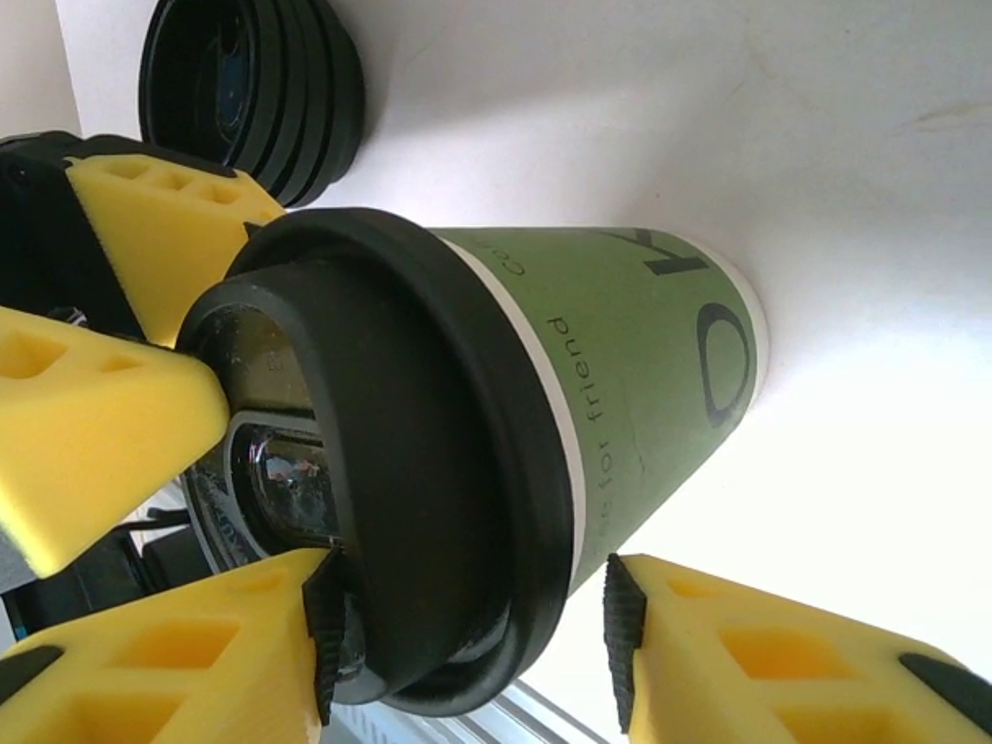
Input: Which direction, right or left in the image, do you nudge the black lid located at (421, 451) to move it farther from the takeout coffee located at (633, 369)?
Output: left
Input: If someone named the wrong side of the takeout coffee located at (633, 369) for the black lid located at (421, 451) from the camera's view, which side would a correction say: right or left?
Output: left
